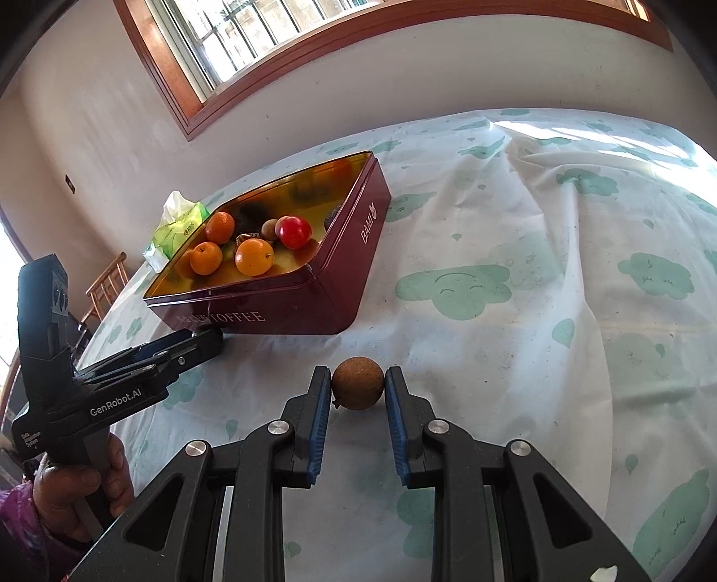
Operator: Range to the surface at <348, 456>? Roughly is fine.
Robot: Close to 11 cm.
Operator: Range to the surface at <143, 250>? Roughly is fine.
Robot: Close to 155 cm.
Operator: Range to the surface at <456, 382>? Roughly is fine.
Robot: Close to 12 cm.
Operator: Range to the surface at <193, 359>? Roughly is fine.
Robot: Close to 16 cm.
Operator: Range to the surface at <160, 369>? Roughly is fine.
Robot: Close to 13 cm.
